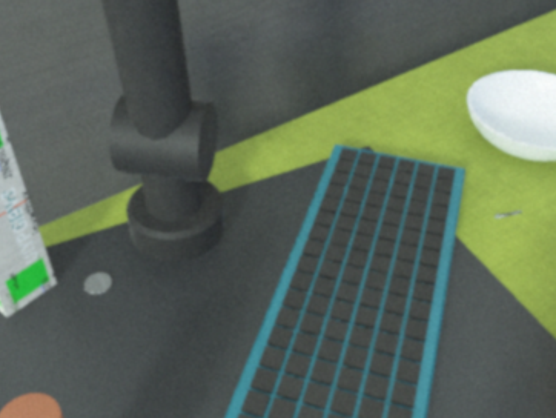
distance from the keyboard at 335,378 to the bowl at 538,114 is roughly 41 cm
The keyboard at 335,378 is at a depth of 47 cm.
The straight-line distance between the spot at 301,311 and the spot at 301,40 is 56 cm.
